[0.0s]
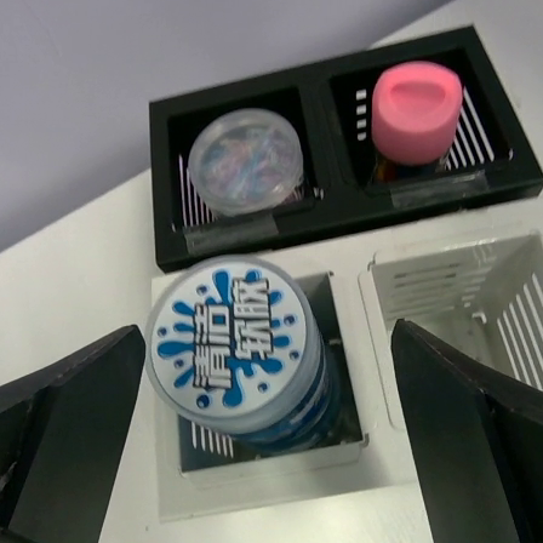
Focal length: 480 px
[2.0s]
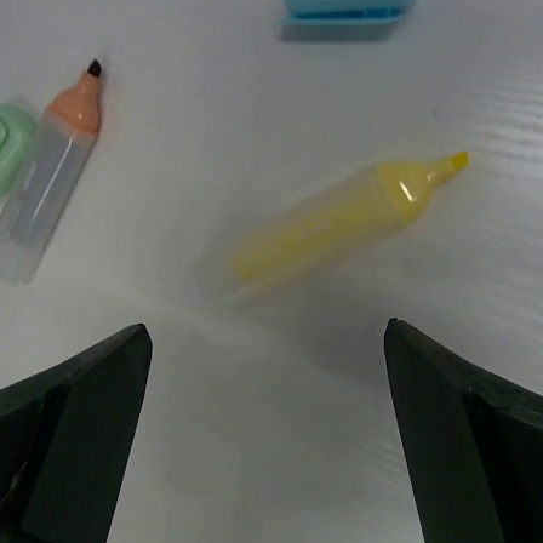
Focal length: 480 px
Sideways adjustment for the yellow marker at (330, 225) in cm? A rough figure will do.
Something like 2 cm right.
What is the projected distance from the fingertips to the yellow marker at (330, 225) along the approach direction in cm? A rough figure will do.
The yellow marker at (330, 225): 4 cm.
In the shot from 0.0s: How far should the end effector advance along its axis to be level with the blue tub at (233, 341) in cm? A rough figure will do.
I'd say 1 cm.
